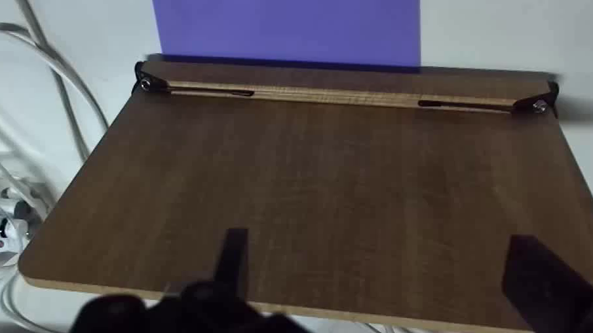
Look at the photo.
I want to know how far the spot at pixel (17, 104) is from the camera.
around 53.9 centimeters
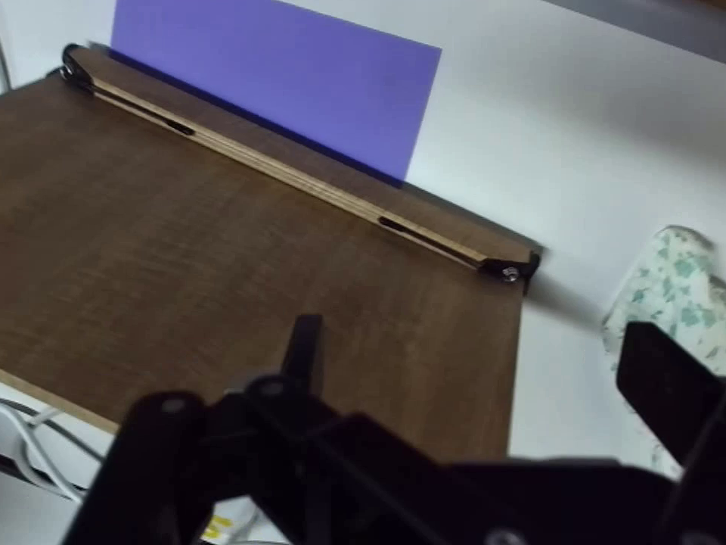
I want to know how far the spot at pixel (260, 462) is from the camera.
around 11.6 centimeters
